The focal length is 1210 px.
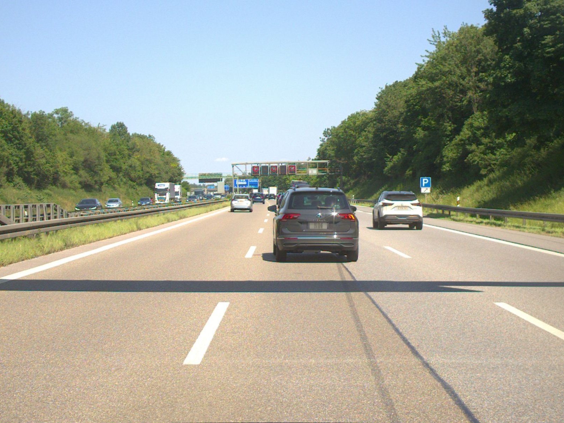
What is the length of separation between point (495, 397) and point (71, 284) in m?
11.5

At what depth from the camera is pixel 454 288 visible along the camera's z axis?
62.7 feet

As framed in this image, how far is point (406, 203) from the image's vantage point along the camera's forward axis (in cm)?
4853

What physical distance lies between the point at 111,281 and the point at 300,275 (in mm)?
3558

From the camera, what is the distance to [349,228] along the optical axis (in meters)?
24.3

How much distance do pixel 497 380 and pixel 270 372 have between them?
192cm

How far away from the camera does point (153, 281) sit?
20.7m

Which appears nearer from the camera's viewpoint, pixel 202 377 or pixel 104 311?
pixel 202 377

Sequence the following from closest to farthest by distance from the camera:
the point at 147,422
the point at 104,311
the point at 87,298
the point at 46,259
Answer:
the point at 147,422, the point at 104,311, the point at 87,298, the point at 46,259

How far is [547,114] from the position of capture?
225ft

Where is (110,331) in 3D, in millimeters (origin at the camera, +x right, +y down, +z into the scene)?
(-1871, 1303, 13196)

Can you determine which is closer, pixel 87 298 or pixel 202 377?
pixel 202 377

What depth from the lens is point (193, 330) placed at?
13359 millimetres

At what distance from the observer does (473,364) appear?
10.8 meters

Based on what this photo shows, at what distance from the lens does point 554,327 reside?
45.0 feet

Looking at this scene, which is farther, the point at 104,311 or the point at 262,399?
the point at 104,311

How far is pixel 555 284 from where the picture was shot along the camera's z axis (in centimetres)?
2005

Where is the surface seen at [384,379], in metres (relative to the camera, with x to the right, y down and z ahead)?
(0.84, 1.37, 9.91)

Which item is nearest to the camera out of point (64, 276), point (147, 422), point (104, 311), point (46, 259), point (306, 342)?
point (147, 422)

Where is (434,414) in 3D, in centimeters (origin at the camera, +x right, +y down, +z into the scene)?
(105, 139, 836)

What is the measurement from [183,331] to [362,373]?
11.8 feet

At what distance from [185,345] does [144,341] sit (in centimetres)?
66

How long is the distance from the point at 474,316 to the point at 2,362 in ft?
21.0
